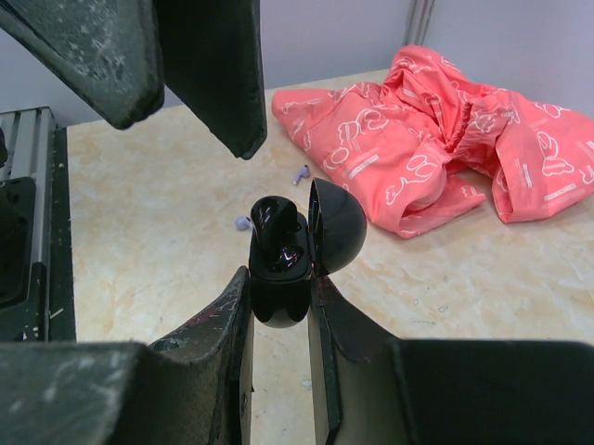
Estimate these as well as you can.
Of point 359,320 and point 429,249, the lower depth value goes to point 359,320.
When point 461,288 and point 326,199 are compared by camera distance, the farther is point 461,288.
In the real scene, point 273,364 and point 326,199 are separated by 21.5cm, point to point.
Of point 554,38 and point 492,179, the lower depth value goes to point 492,179.
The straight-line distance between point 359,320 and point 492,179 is 46.8cm.
